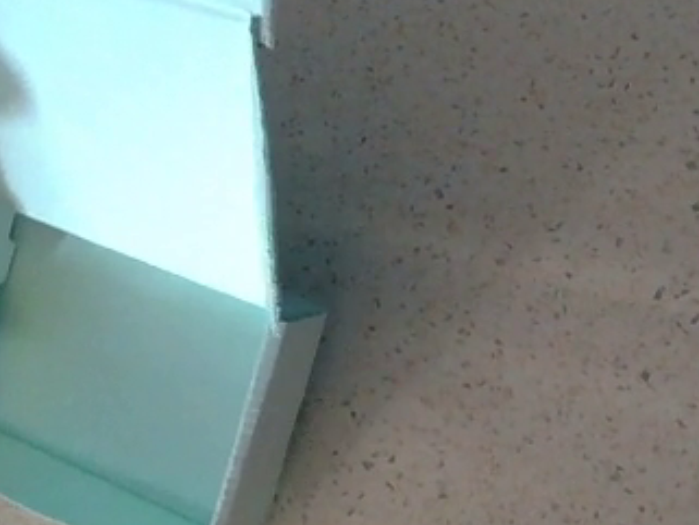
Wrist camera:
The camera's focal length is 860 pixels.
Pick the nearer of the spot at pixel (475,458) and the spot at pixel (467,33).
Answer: The spot at pixel (475,458).
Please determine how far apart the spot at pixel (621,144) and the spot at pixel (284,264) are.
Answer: Roughly 0.149 m.
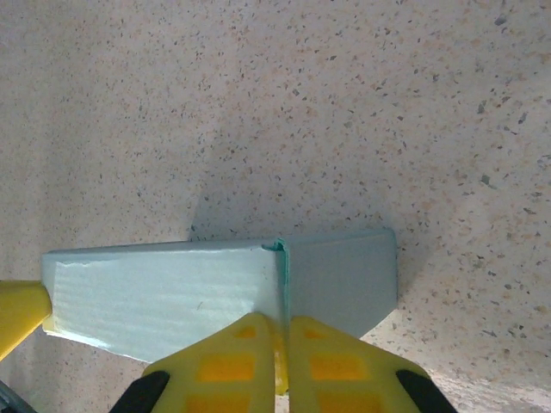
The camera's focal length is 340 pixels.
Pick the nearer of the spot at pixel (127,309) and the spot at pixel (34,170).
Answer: The spot at pixel (127,309).
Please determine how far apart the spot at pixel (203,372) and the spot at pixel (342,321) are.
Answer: Roughly 0.064 m.
